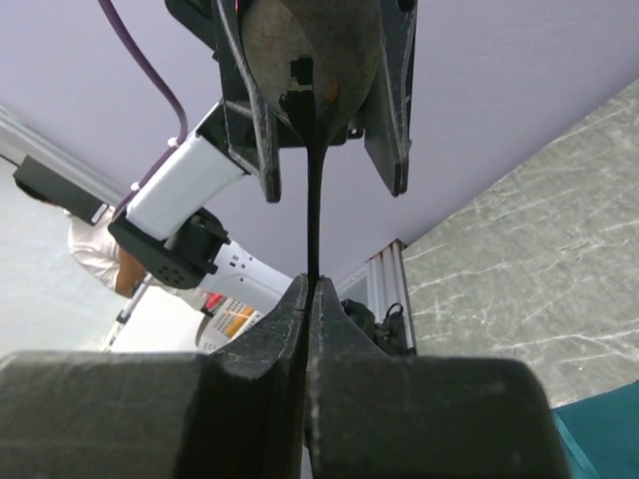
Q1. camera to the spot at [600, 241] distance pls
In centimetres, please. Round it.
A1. It's about 49 cm away.

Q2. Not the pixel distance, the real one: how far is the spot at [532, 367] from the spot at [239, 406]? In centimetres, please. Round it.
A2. approx 51 cm

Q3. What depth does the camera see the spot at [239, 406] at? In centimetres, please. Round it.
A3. Its depth is about 5 cm.

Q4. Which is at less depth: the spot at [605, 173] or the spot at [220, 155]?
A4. That's the spot at [220, 155].

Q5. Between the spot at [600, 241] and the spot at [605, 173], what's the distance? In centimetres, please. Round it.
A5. They're about 12 cm apart.

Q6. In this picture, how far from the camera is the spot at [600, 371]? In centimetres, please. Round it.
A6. 40 cm or so.

